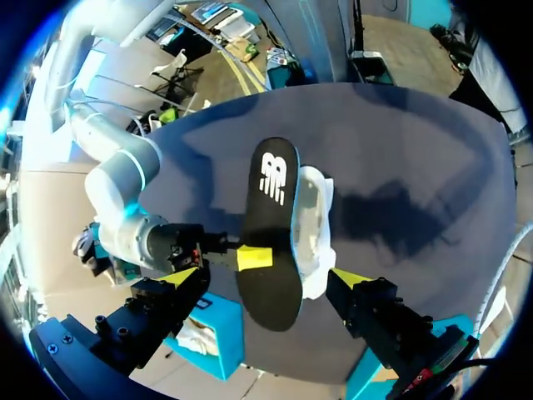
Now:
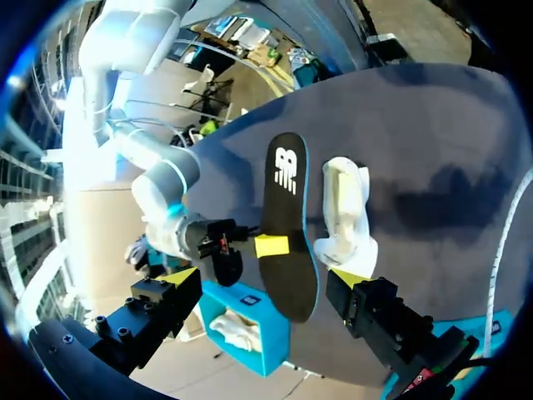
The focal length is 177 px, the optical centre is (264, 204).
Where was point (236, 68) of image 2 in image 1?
[210, 58]
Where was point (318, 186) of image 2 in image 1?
hidden
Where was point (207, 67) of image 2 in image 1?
[182, 52]
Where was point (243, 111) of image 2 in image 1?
[206, 102]
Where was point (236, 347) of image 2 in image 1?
[190, 351]
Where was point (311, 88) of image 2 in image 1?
[287, 91]
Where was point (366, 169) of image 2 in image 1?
[331, 180]
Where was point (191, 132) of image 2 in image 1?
[151, 118]
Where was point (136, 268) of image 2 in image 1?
[83, 261]
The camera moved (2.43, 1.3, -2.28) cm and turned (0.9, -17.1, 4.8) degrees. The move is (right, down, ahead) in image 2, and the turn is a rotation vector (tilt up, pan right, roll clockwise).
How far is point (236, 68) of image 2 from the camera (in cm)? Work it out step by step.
Same point in image 1: (210, 58)
Lens distortion: too large to triangulate
Estimated depth ~ 181.3 cm
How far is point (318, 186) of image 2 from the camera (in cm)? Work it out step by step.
Same point in image 1: hidden, so can't triangulate
Estimated depth ~ 42.7 cm
